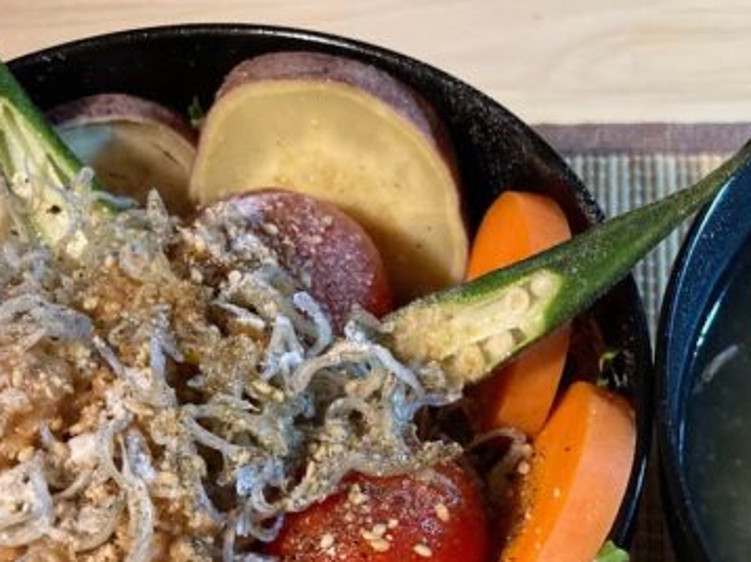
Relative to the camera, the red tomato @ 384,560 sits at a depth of 10.4 inches.
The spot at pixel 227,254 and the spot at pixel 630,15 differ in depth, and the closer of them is the spot at pixel 227,254.
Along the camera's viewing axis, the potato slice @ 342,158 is 11.8 inches out.
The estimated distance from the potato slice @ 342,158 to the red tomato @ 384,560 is 2.7 inches.
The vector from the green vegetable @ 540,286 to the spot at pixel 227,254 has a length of 1.7 inches.
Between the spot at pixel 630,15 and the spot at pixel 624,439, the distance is 5.1 inches.
